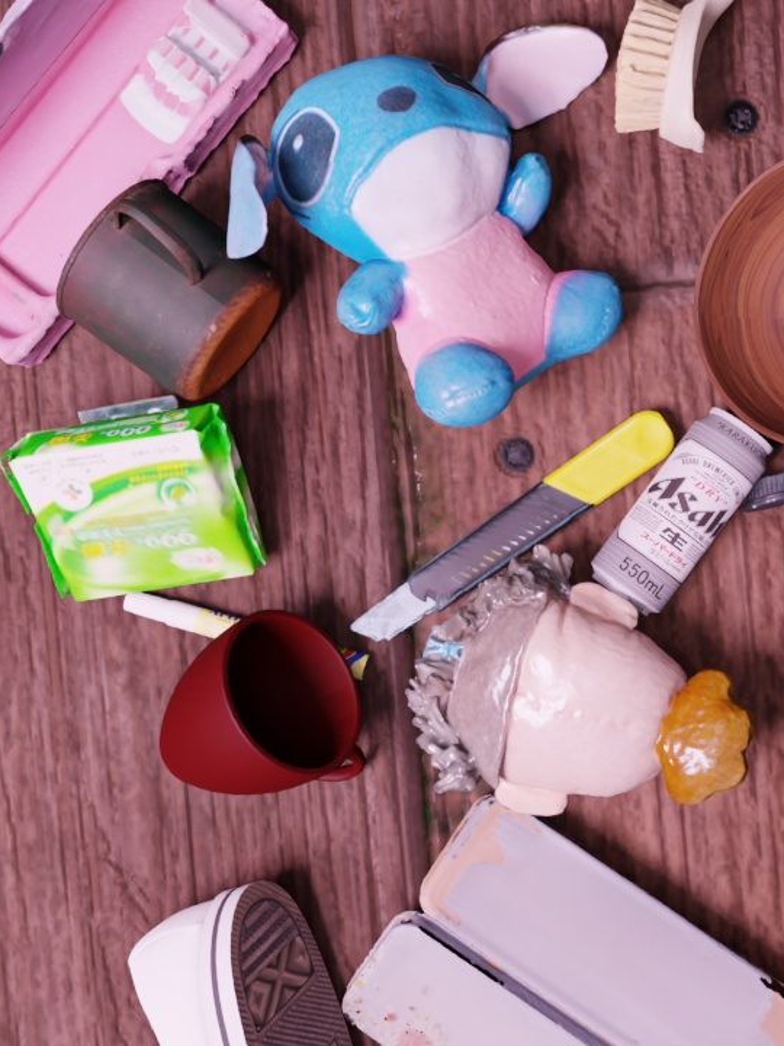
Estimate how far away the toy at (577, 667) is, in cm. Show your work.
Endpoints: (409, 708), (743, 708)
True size ≈ 16.6 cm
Apparent size = 743 − 409 = 334 px
Focal length ≈ 1330 px
Distance from the camera = focal length × true size / apparent size = 1330 × 16.6 / 334 = 66.1 cm
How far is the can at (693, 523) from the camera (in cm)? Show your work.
Endpoints: (745, 424), (619, 595)
True size ≈ 10.9 cm
Apparent size = √((745 − 619)² + (595 − 424)²) = 212 px
Distance from the camera = focal length × true size / apparent size = 1330 × 10.9 / 212 = 68.4 cm
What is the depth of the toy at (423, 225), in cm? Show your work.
Endpoints: (423, 58), (426, 416)
True size ≈ 17.9 cm
Apparent size = √((426 − 423)² + (416 − 58)²) = 358 px
Distance from the camera = focal length × true size / apparent size = 1330 × 17.9 / 358 = 66.5 cm
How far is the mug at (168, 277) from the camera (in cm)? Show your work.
Endpoints: (84, 231), (254, 352)
True size ≈ 10.3 cm
Apparent size = √((254 − 84)² + (352 − 231)²) = 209 px
Distance from the camera = focal length × true size / apparent size = 1330 × 10.3 / 209 = 65.5 cm
